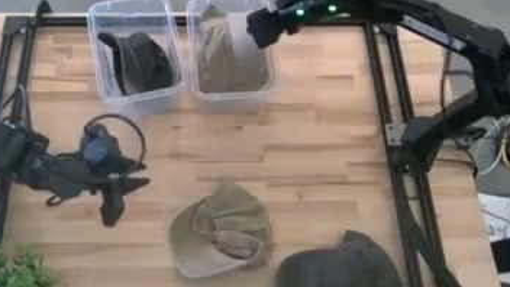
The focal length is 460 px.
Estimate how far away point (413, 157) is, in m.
0.92
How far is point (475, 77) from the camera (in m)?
0.67
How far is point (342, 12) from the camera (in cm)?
74.9
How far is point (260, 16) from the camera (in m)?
0.77
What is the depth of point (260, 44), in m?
0.79
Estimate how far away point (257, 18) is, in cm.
77.3
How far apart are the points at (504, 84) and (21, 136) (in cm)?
72.4
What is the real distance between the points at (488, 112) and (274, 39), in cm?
34.4
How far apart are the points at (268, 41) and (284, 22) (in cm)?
6.3
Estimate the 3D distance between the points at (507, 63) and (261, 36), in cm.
37.0
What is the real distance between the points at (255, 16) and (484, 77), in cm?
34.9
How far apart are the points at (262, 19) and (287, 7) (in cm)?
6.2
